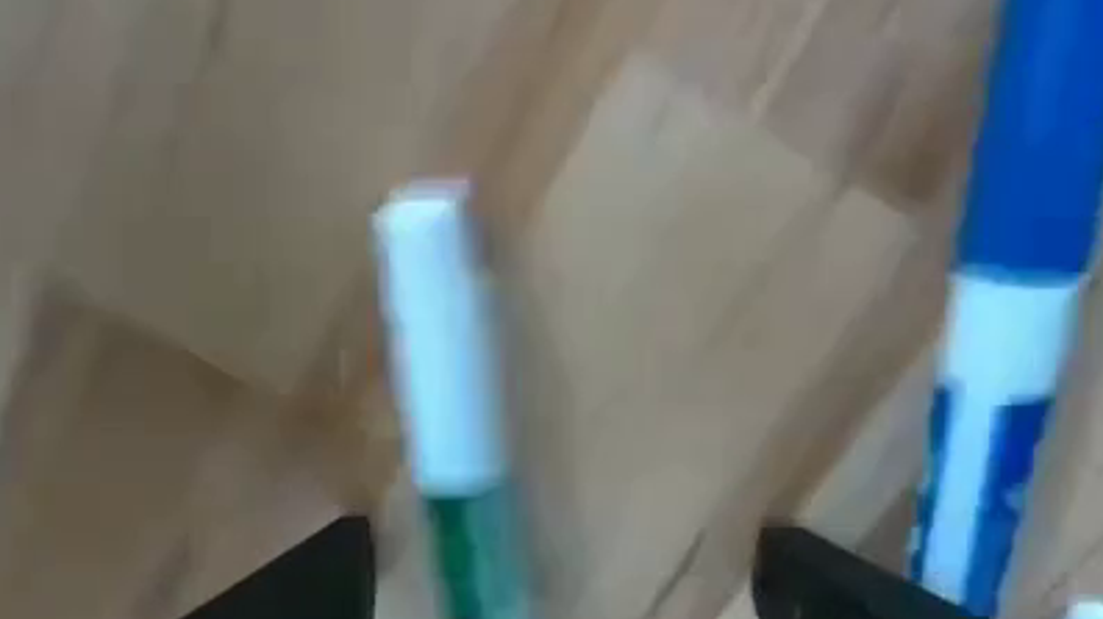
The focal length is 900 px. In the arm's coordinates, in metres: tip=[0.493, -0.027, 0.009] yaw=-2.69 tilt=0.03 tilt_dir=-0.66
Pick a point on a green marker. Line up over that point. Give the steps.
Green marker: at (457, 545)
Going straight down, the gripper lands at: (590, 569)
Gap right in the picture ≈ -0.015 m
Gap up in the picture ≈ 0.010 m
Picture right, in the arm's axes = (cos(yaw), sin(yaw)) = (cos(-2.69), sin(-2.69)) = (-0.900, -0.436)
Picture up, in the arm's axes = (-sin(yaw), cos(yaw)) = (0.436, -0.900)
Move = gap right × picture right + gap up × picture up = -0.015 × (-0.900, -0.436) + 0.010 × (0.436, -0.900) = (0.018, -0.002) m
Goal = tip + move = (0.493, -0.027) + (0.018, -0.002) = (0.511, -0.029) m
Length of the move = √(0.018² + (-0.002)²) = 0.018 m
Lined up already (within 0.02 m)? 0.018 < 0.02, so yes
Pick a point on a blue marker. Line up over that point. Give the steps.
Blue marker: at (1023, 267)
Going straight down, the gripper lands at: (590, 569)
Gap right in the picture ≈ 0.035 m
Gap up in the picture ≈ 0.040 m
Picture right, in the arm's axes = (cos(yaw), sin(yaw)) = (cos(-2.69), sin(-2.69)) = (-0.900, -0.436)
Picture up, in the arm's axes = (-sin(yaw), cos(yaw)) = (0.436, -0.900)
Move = gap right × picture right + gap up × picture up = 0.035 × (-0.900, -0.436) + 0.040 × (0.436, -0.900) = (-0.014, -0.051) m
Goal = tip + move = (0.493, -0.027) + (-0.014, -0.051) = (0.479, -0.078) m
Length of the move = √((-0.014)² + (-0.051)²) = 0.053 m
Lined up already (within 0.02 m)? 0.053 ≥ 0.02, so no
